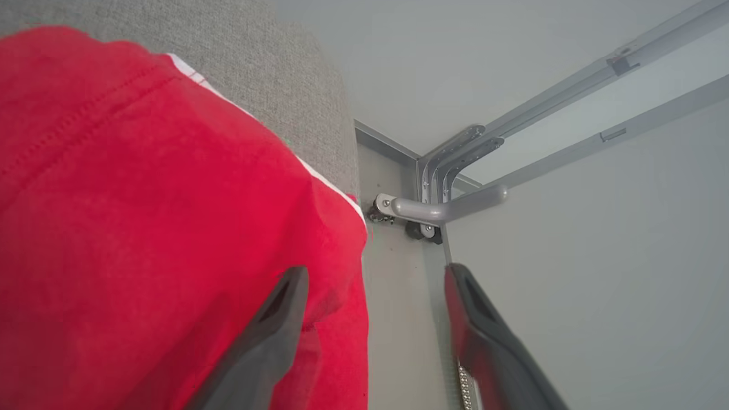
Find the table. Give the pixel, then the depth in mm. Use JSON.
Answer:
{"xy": [275, 52], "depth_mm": 257}

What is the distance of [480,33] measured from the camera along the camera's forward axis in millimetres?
536

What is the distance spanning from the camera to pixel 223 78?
0.706 feet

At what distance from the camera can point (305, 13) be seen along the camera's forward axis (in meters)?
0.522

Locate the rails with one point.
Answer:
(621, 65)

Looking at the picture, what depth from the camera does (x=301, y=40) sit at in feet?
0.948

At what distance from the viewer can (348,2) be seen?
0.510 metres

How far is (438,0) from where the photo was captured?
499 mm

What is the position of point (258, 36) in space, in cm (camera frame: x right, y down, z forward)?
(-7.4, -11.7, 25.3)

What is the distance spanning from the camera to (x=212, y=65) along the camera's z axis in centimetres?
21.4

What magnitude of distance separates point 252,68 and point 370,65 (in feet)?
1.294

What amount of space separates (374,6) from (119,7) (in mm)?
395

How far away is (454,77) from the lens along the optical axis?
1.993ft

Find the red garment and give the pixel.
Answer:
[102,245]

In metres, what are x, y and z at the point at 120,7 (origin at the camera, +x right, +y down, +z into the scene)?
(-0.130, -0.106, 0.191)
